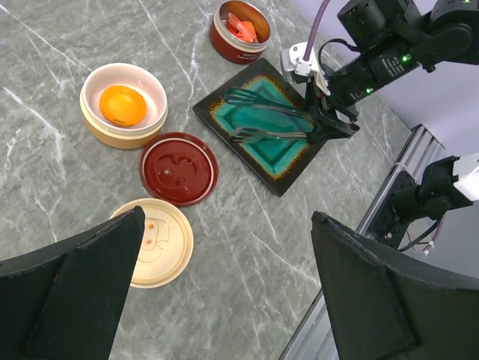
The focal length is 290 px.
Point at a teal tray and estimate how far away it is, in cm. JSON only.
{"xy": [278, 161], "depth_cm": 52.1}
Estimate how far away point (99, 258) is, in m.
0.103
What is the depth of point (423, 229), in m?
0.620
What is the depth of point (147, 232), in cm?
39.8
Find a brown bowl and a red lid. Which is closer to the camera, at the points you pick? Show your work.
Brown bowl: pixel (240, 52), depth ≈ 54.7 cm
Red lid: pixel (178, 166), depth ≈ 45.1 cm
Comparison: 45.1 < 54.7
Closer to the camera: red lid
